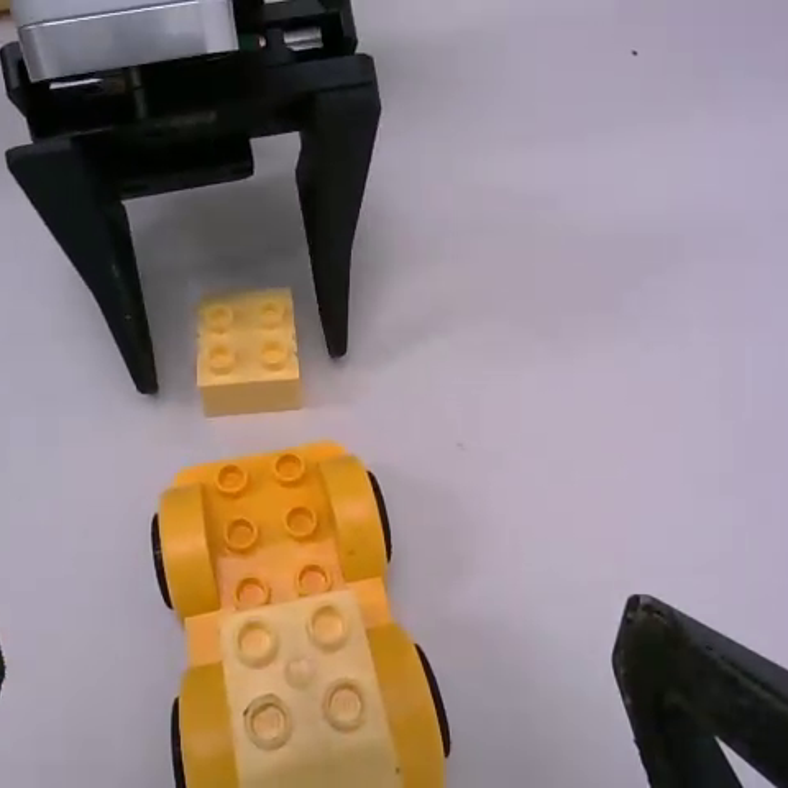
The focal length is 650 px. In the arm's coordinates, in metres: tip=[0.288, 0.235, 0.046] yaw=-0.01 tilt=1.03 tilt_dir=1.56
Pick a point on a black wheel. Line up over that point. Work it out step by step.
Black wheel: at (432, 680)
Going straight down, the gripper lands at: (308, 688)
Error right in the picture ≈ 0.028 m
Error up in the picture ≈ 0.004 m
Picture right, in the arm's axes = (cos(yaw), sin(yaw)) = (cos(-0.01), sin(-0.01)) = (1.000, -0.010)
Picture up, in the arm's axes = (-sin(yaw), cos(yaw)) = (0.010, 1.000)
Move = error right * picture right + error up * picture up = 0.028 * (1.000, -0.010) + 0.004 * (0.010, 1.000) = (0.028, 0.004) m
Target = tip + move = (0.288, 0.235) + (0.028, 0.004) = (0.316, 0.239) m
Length of the move = sqrt(0.028^2 + 0.004^2) = 0.028 m
Lined up to begin with (within 0.02 m)? 0.028 >= 0.02, so no
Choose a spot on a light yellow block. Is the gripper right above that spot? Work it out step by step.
Light yellow block: at (245, 335)
Going straight down, the gripper lands at: (308, 688)
Error right in the picture ≈ -0.020 m
Error up in the picture ≈ 0.107 m
Picture right, in the arm's axes = (cos(yaw), sin(yaw)) = (cos(-0.01), sin(-0.01)) = (1.000, -0.010)
Picture up, in the arm's axes = (-sin(yaw), cos(yaw)) = (0.010, 1.000)
Move = error right * picture right + error up * picture up = -0.020 * (1.000, -0.010) + 0.107 * (0.010, 1.000) = (-0.019, 0.107) m
Target = tip + move = (0.288, 0.235) + (-0.019, 0.107) = (0.269, 0.342) m
Length of the move = sqrt((-0.019)^2 + 0.107^2) = 0.109 m
Lined up (within 0.02 m)? 0.109 >= 0.02, so no
